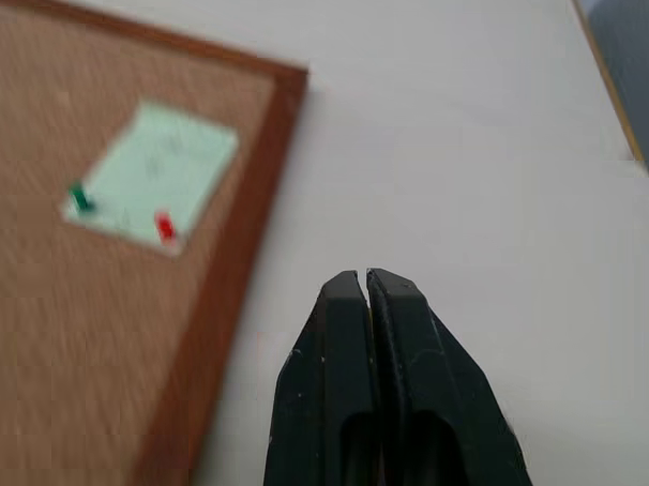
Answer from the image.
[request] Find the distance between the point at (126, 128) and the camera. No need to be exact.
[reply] That's 22 centimetres.
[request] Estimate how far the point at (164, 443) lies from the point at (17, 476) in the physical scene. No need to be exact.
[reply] Estimated: 4 centimetres.
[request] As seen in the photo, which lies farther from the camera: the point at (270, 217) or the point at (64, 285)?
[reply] The point at (270, 217), I'd say.
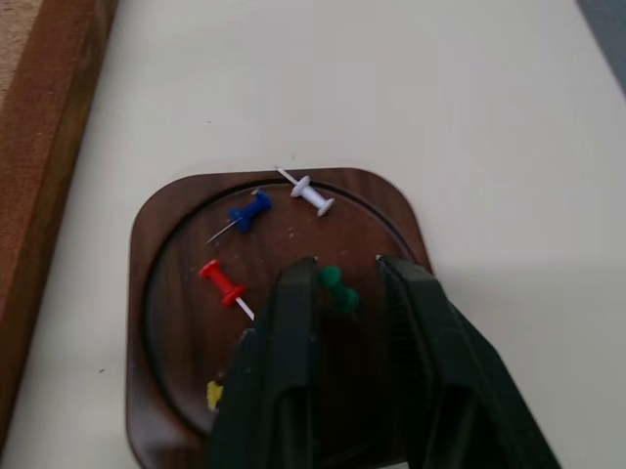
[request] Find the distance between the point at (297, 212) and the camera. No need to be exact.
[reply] That's 13 centimetres.
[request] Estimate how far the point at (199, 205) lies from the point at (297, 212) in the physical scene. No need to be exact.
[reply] Estimated: 3 centimetres.
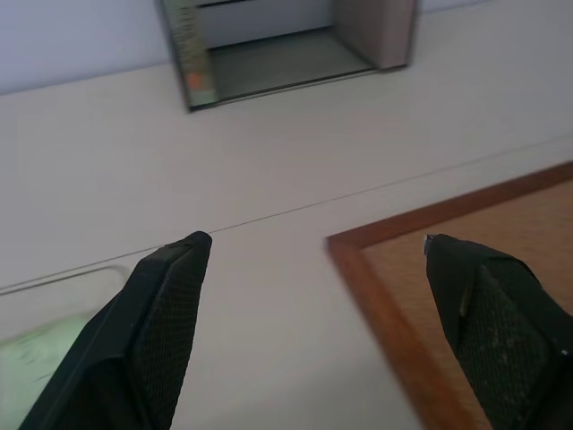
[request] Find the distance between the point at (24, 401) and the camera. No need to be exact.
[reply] That's 18 centimetres.
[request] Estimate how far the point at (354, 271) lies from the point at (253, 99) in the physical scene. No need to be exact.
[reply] Estimated: 28 centimetres.
